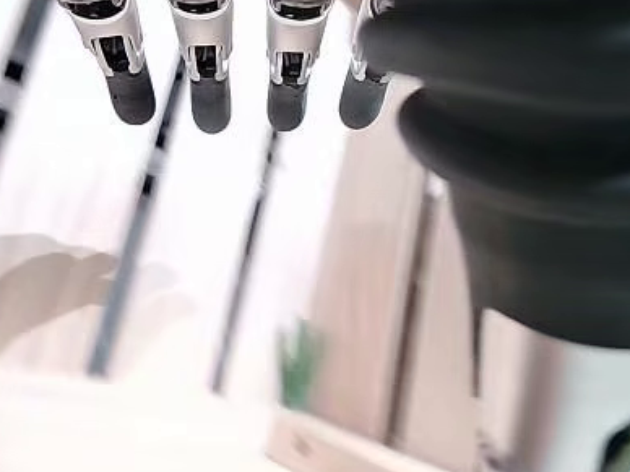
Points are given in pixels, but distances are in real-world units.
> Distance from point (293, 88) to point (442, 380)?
17.5 centimetres
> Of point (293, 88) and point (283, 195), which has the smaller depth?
point (293, 88)
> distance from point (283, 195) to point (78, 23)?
21.4 centimetres
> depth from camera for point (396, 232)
30.6 centimetres
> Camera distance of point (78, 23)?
12.2 centimetres
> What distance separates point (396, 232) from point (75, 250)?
17.8 centimetres
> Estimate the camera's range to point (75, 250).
23.3 centimetres
